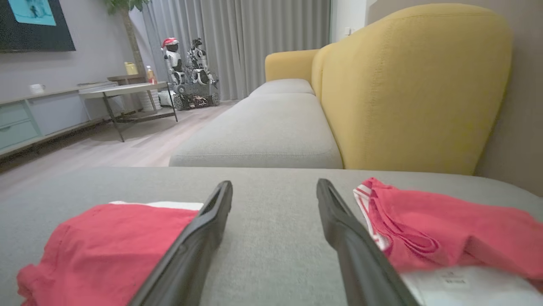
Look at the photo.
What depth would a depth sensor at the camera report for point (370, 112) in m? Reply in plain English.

Somewhere near 0.494 metres.

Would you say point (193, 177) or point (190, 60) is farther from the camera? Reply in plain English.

Point (190, 60) is farther.

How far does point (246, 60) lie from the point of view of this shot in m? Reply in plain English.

Point (246, 60) sits about 3.472 metres away.

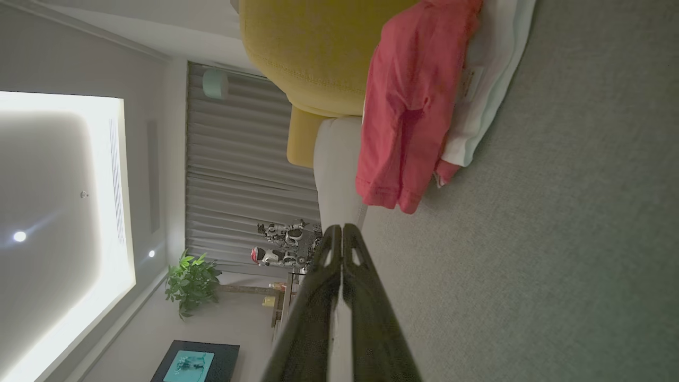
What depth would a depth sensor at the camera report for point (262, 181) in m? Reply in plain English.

Somewhere near 3.883 metres.

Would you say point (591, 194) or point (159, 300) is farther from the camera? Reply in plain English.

Point (159, 300) is farther.

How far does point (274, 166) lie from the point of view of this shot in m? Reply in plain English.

Point (274, 166) sits about 3.839 metres away.

